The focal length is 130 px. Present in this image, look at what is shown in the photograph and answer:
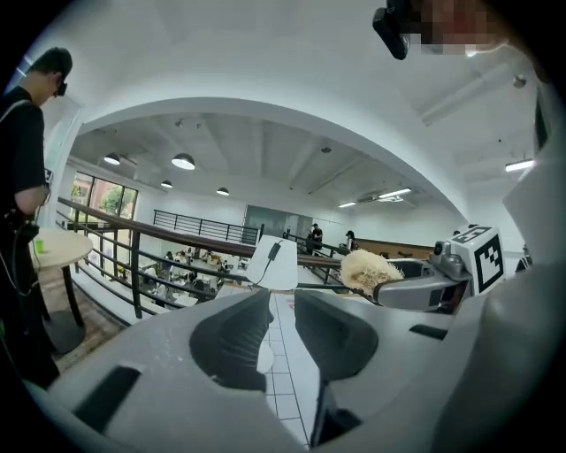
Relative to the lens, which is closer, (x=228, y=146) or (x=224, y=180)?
(x=228, y=146)

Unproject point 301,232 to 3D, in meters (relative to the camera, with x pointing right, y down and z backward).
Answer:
(0.832, 0.328, -6.164)

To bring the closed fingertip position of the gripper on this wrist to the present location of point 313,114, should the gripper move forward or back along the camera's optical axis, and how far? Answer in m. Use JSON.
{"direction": "forward", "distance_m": 0.827}

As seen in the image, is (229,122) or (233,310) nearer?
(233,310)

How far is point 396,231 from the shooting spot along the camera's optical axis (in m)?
4.285

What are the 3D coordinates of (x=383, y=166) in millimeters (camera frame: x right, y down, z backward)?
(2905, -1700, -3170)

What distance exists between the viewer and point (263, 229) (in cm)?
611.9

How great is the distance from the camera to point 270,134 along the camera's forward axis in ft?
10.247

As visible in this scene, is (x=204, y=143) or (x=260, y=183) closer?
(x=204, y=143)

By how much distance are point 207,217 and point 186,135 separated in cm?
349.7

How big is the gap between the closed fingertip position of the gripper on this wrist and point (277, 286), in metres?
0.354

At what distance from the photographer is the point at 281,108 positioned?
35.84 inches

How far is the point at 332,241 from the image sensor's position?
6.087 m

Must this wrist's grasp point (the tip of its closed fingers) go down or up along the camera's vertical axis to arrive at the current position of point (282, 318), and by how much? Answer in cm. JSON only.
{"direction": "down", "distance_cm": 37.0}

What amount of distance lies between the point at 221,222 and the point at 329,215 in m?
5.030

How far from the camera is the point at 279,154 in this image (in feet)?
12.926

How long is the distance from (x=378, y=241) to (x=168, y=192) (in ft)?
31.533

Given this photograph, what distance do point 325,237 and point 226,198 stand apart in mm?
4859

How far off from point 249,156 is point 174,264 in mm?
4324

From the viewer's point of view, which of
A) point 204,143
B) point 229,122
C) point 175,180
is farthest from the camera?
point 175,180

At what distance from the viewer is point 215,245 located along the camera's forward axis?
84.6 cm

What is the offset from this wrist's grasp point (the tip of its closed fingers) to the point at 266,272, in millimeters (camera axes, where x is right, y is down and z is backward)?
(-64, 108, -324)

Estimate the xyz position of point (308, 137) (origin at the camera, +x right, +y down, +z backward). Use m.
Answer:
(0.634, -2.230, -3.015)

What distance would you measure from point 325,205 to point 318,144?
338.7 cm

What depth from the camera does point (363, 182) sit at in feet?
13.978

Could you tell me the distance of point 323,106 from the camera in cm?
96.1

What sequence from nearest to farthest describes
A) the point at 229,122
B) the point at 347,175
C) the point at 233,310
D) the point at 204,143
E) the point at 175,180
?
1. the point at 233,310
2. the point at 229,122
3. the point at 204,143
4. the point at 347,175
5. the point at 175,180
